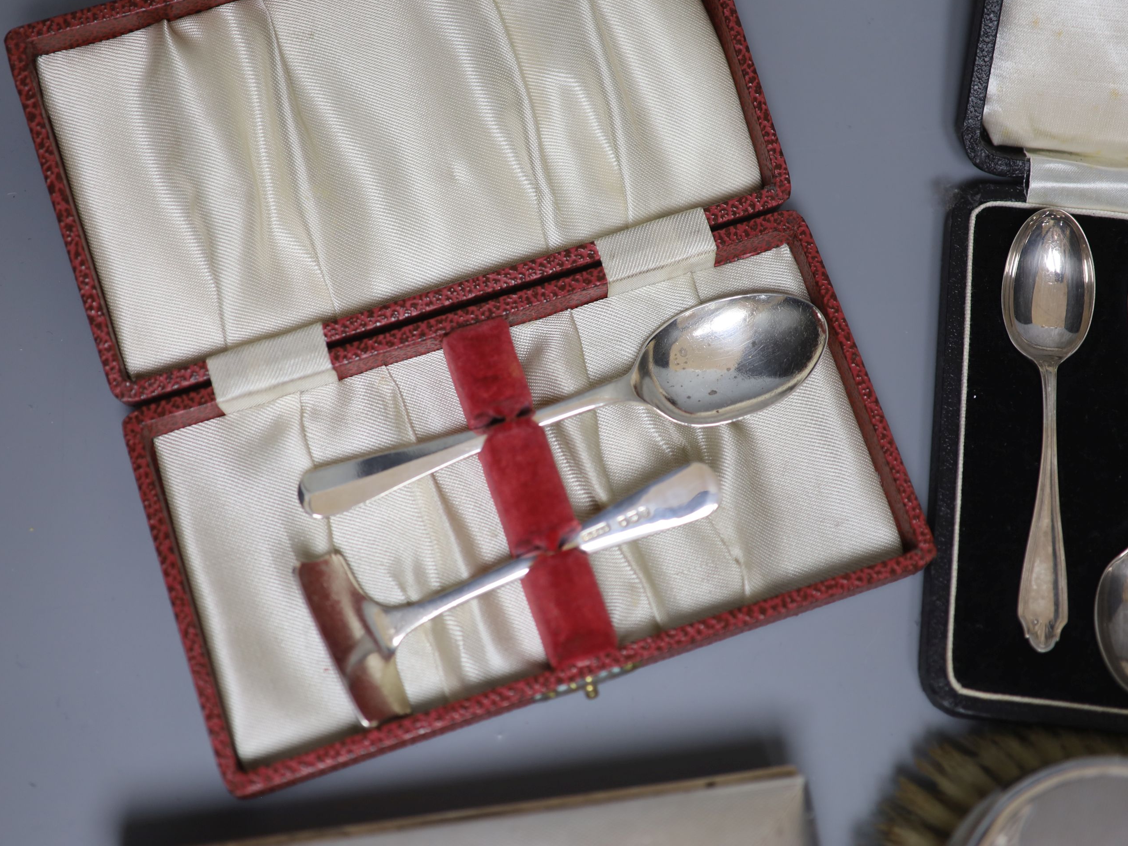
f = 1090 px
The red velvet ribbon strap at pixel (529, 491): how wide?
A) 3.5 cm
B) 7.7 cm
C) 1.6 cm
C) 1.6 cm

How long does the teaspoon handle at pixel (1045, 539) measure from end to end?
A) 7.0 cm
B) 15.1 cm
A) 7.0 cm

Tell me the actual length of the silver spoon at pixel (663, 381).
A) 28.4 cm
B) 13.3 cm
B) 13.3 cm

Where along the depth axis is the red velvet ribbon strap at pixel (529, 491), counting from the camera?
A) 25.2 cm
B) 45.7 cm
A) 25.2 cm

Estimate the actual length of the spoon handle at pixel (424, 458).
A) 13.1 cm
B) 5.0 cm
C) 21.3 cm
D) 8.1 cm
D) 8.1 cm

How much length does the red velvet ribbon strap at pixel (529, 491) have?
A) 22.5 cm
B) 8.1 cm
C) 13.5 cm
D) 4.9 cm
B) 8.1 cm

